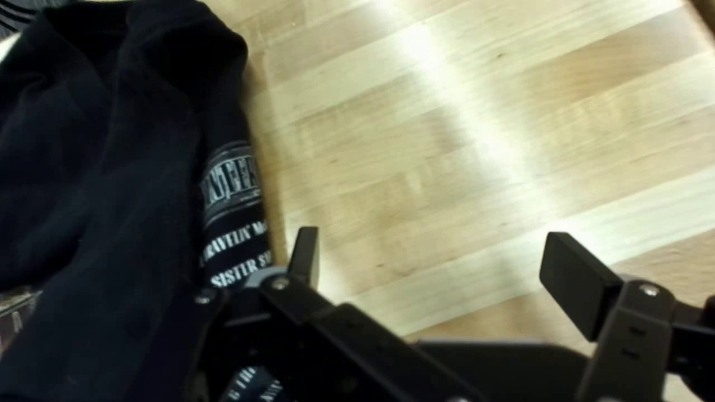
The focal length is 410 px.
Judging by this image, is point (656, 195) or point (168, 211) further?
point (168, 211)

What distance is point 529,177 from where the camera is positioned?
0.693ft

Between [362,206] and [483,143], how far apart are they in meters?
0.073

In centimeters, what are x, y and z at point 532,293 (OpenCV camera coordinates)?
(8.5, 4.6, 20.1)

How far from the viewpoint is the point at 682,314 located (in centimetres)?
11.3

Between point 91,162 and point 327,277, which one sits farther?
point 91,162

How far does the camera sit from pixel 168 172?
0.776 ft

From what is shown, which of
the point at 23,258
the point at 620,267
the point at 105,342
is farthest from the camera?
the point at 23,258

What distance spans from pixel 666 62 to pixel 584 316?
0.510ft

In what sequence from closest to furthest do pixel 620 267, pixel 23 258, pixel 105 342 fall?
pixel 620 267, pixel 105 342, pixel 23 258

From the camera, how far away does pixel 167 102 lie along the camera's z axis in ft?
0.793

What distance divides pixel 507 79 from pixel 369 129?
0.079 metres

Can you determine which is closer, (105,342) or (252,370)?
(252,370)

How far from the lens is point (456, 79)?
228mm

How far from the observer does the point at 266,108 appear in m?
0.249

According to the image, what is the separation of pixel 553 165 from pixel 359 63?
122 millimetres

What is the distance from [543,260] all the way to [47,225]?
281mm

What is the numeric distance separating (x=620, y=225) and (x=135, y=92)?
0.903 feet

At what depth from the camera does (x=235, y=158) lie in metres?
0.225

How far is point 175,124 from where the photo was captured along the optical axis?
0.790 ft

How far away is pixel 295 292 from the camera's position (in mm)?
112

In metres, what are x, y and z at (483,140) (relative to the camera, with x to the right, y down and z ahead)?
(0.067, -0.032, 0.219)

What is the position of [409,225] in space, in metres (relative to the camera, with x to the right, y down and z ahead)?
(0.028, 0.013, 0.219)
